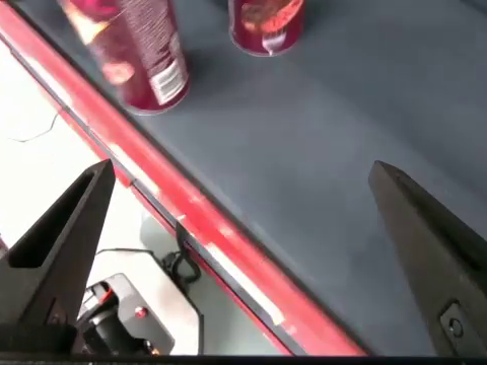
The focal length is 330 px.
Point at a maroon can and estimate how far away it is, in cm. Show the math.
Pixel: (267, 20)
Edge pixels: (230, 27), (302, 27)
Span in pixels = 302 - 230 = 72 px
Actual span: about 6.0 cm
Depth = focal length * actual span / span in pixels = 330 * 6.0 / 72 = 27.5 cm
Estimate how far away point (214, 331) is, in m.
1.055
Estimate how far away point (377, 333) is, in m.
0.210
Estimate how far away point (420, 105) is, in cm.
26.6
